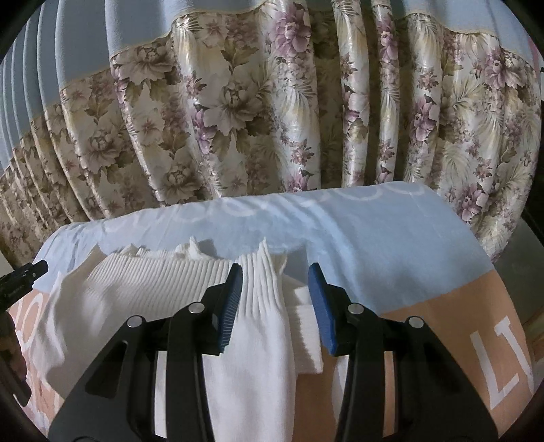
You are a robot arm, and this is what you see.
From this vantage point, how far off is the spot at pixel (436,203) (centimetres)?
=> Approximately 29.5 cm.
How far does the spot at pixel (243,311) lie from the point of view of this shot (centimetres)?
=> Approximately 19.2 cm.
what is the distance from camera to the spot at pixel (165,162) minus the distance to the spot at pixel (103,254)
Use centimetres.
=> Approximately 25.4 cm.
Range to the spot at pixel (340,227) (centimetres)?
=> Approximately 27.7 cm.
camera to the spot at pixel (335,150) distance pls
Use centimetres.
=> Approximately 51.7 cm.
Tell me how far it is between the spot at pixel (165,162) and the spot at pixel (335,150). Use centimetres.
=> Approximately 48.1 cm.
distance from camera to the spot at pixel (222,114) (centimetres)?
=> Approximately 41.6 cm.
